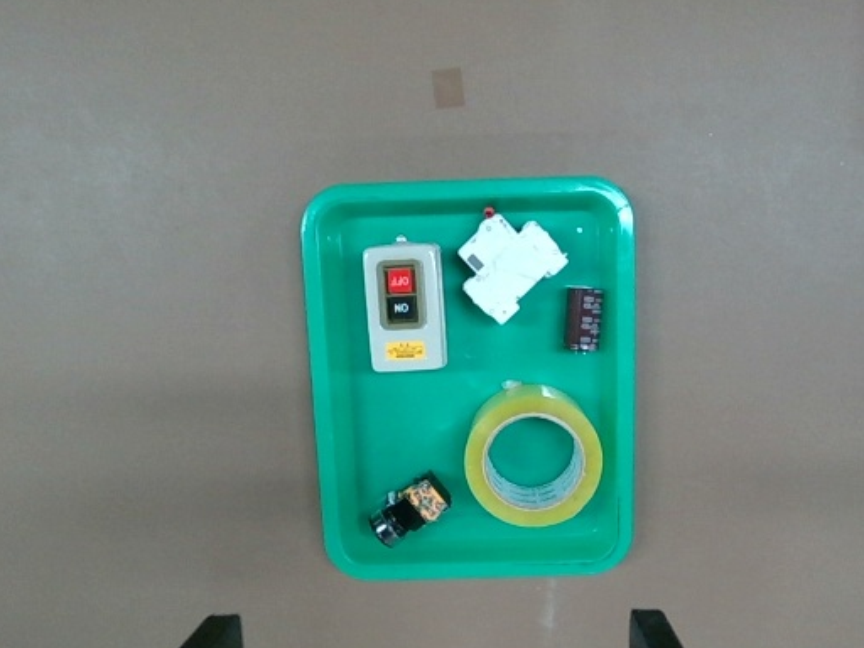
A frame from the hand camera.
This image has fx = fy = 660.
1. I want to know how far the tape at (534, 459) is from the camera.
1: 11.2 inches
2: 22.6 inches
2: 22.6 inches
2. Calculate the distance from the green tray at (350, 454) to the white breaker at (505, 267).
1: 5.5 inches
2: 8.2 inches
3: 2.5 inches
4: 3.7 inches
2: 8.2 inches
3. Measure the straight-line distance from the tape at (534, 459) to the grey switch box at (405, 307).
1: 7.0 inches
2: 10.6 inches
1: 7.0 inches
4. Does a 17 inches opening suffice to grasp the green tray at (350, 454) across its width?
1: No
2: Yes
2: Yes
